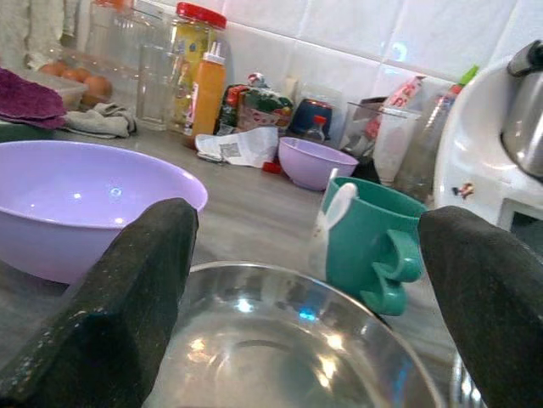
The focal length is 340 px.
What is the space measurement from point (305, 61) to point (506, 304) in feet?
2.387

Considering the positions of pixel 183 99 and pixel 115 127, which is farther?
pixel 183 99

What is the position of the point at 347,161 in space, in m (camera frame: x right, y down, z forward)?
(0.132, -0.067, 0.614)

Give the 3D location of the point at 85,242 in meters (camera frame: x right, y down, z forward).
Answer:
(-0.094, 0.022, 0.173)

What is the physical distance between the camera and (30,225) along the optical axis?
0.537 feet

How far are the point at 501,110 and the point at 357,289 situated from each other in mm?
428

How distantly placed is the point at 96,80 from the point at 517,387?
80.7 cm

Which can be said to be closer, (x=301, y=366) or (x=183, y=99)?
(x=301, y=366)

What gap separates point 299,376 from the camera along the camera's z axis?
193mm

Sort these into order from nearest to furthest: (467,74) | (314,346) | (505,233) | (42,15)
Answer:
(505,233) < (314,346) < (467,74) < (42,15)

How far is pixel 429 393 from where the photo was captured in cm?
17.0

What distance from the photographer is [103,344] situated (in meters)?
0.057

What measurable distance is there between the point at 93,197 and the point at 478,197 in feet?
1.421

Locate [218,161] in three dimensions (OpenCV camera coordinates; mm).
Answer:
(-91, -64, 579)

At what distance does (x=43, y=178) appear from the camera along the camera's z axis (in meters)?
0.248

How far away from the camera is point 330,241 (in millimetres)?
250

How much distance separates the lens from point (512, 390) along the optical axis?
0.214 ft

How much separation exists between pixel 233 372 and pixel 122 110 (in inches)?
20.40

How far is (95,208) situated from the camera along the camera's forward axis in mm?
268

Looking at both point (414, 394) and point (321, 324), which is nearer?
point (414, 394)

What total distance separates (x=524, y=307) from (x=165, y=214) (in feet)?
0.250

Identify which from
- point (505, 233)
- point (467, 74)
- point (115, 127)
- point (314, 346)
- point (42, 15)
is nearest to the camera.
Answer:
point (505, 233)

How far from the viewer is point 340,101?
69.9 centimetres
